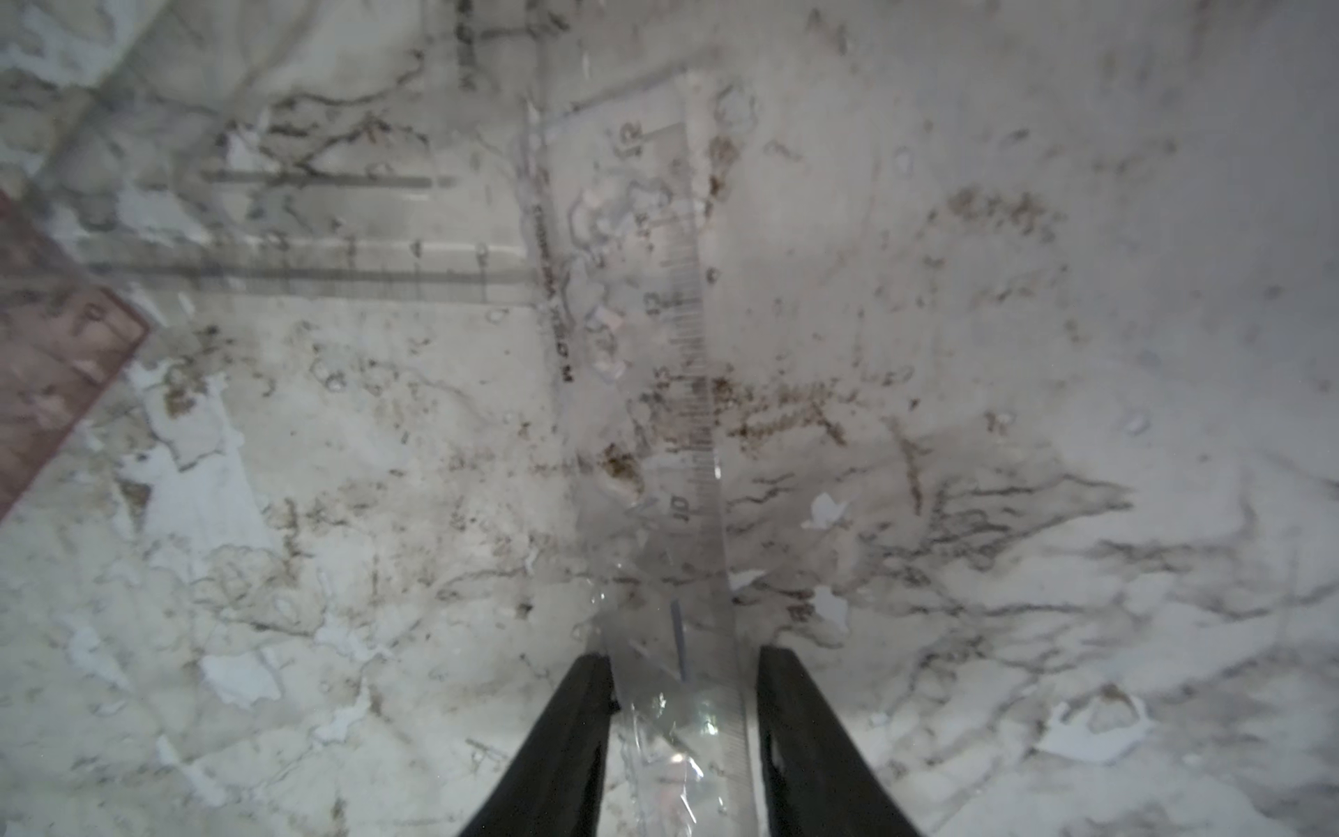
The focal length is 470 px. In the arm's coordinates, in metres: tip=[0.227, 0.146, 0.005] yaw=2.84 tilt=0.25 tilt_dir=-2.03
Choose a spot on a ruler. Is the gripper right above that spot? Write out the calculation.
Ruler: pixel (611, 216)
Going straight down, the gripper lands at: (675, 674)
Offset right in the picture: about -0.011 m
Offset up in the picture: about 0.082 m
Picture right, in the arm's axes = (cos(yaw), sin(yaw)) = (cos(2.84), sin(2.84)) = (-0.955, 0.297)
Picture up, in the arm's axes = (-sin(yaw), cos(yaw)) = (-0.297, -0.955)
Move = offset right * picture right + offset up * picture up = -0.011 * (-0.955, 0.297) + 0.082 * (-0.297, -0.955) = (-0.014, -0.082) m
Goal = tip + move = (0.227, 0.146) + (-0.014, -0.082) = (0.213, 0.064) m
Length of the move = sqrt((-0.014)^2 + (-0.082)^2) = 0.083 m
Lined up (within 0.02 m)? 0.083 >= 0.02, so no
